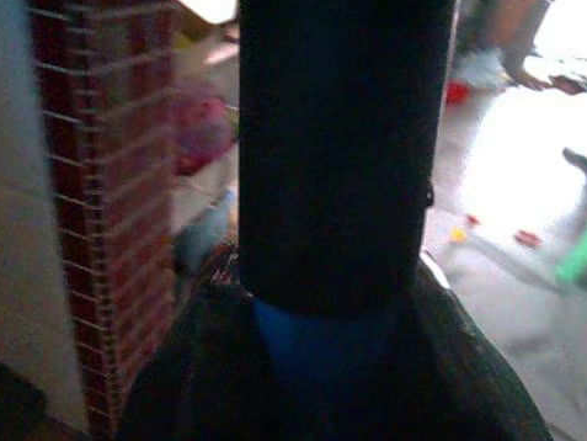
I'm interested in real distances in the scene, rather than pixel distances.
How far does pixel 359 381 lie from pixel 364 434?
0.011 m

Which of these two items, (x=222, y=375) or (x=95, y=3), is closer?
(x=222, y=375)

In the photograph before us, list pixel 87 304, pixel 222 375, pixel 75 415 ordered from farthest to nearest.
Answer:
pixel 75 415, pixel 87 304, pixel 222 375

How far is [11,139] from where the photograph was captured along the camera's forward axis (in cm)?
56.7

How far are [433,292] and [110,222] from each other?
1.839ft

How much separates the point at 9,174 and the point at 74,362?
1.025 ft

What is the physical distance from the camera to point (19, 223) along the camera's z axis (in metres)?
0.636

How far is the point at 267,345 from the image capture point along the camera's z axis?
0.218 ft

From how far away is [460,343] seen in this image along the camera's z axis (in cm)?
6.2

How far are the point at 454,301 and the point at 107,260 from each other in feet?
1.916

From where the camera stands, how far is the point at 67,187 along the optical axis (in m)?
0.548

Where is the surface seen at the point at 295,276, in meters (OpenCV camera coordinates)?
(0.000, 0.007, 0.061)

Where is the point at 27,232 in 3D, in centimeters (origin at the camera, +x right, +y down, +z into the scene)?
(-34.4, 1.5, 63.7)

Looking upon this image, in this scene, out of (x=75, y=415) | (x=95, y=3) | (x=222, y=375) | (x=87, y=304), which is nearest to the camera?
(x=222, y=375)

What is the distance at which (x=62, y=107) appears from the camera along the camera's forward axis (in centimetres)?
49.6

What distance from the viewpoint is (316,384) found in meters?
0.066

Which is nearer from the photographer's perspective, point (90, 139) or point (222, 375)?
point (222, 375)

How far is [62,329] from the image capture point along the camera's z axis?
0.719m

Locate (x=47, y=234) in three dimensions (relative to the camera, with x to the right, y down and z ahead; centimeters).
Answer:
(-31.0, 1.8, 62.2)

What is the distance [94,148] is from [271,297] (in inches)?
19.82

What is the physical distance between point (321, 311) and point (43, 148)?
1.863 feet

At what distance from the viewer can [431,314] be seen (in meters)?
0.065

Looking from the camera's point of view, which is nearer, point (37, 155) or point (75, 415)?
point (37, 155)
